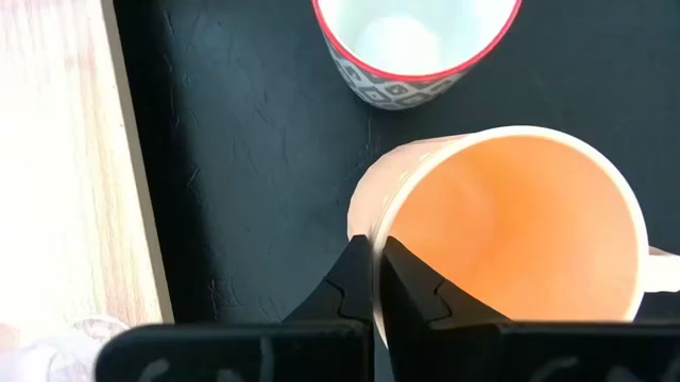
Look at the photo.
range to the spot at pixel [214, 32] = 24.9 centimetres.
est. distance the spot at pixel [68, 293] to the spot at pixel [112, 104] = 12.2 centimetres.
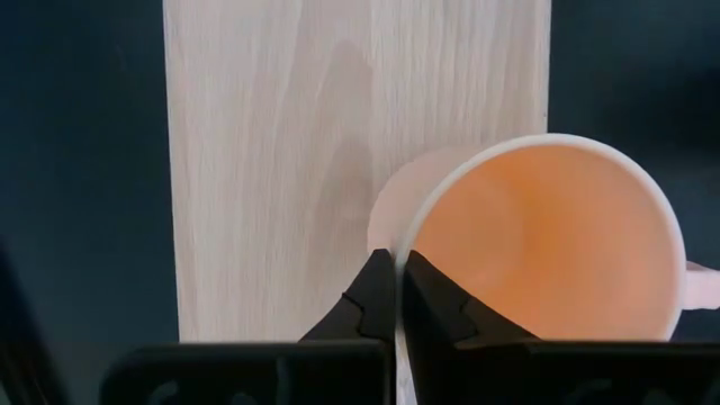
range to the board at [270, 146] = 18.6 centimetres.
est. distance the board at [270, 146] to the mug at [552, 243] = 13.7 centimetres.
